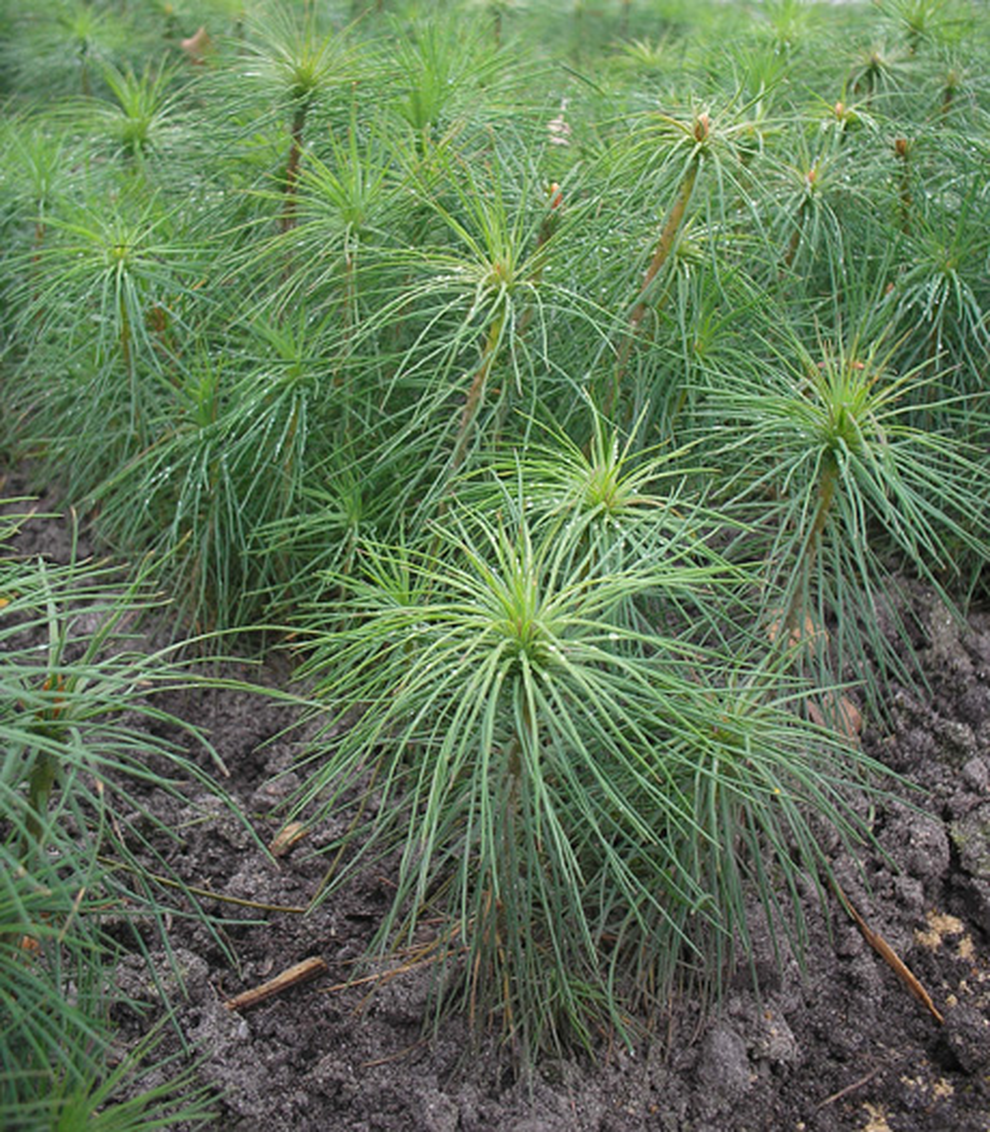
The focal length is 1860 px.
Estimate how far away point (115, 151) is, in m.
1.148
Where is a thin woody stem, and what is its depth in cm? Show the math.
Pixel: (653, 274)
Endpoints: (605, 414), (698, 153)
Span in the image = √((698 - 605)² + (414 - 153)²) = 277 px
True span ≈ 13.0 cm
Distance = focal length × true span / span in the image = 1860 × 13.0 / 277 = 87.3 cm
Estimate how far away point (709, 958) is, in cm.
81.8
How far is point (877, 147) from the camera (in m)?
1.033
